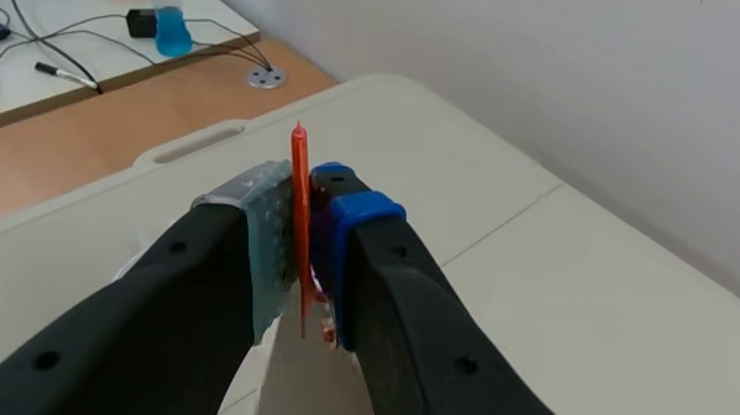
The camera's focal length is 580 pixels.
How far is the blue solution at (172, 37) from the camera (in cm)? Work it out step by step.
Actual size ≈ 8.9 cm
Edge pixels: (167, 8), (176, 55)
Size in the image = sqrt((176 - 167)^2 + (55 - 8)^2) = 48 px
Distance from the camera = focal length * actual size / size in the image = 580 * 8.9 / 48 = 107.5 cm
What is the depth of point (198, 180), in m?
0.559
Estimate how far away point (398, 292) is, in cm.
8.0
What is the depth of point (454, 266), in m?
0.503
